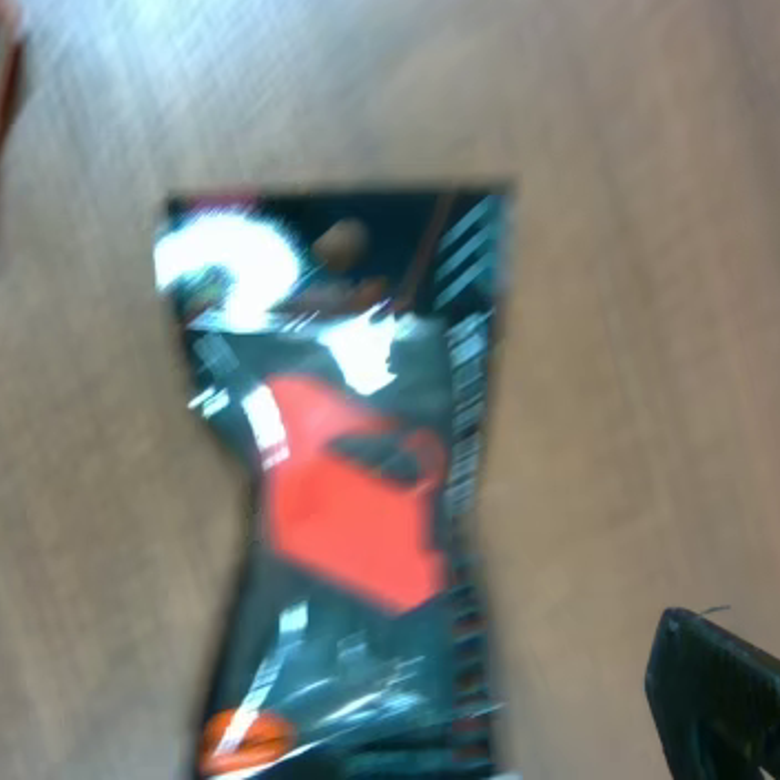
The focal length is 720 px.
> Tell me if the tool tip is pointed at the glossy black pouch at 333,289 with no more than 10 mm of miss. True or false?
False
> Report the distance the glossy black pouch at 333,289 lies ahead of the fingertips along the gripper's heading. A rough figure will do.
About 9 cm along the axis.
